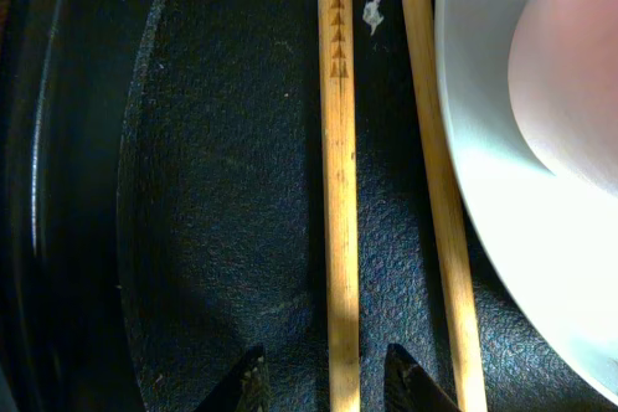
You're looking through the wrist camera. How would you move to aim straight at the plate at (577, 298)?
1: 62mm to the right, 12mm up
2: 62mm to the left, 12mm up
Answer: 1
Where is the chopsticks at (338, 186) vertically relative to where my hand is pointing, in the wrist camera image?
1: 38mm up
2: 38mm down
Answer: 1
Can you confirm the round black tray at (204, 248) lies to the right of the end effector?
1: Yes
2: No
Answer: 2
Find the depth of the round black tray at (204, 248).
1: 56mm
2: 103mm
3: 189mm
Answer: 2
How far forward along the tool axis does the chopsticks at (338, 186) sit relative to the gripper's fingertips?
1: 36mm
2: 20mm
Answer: 2
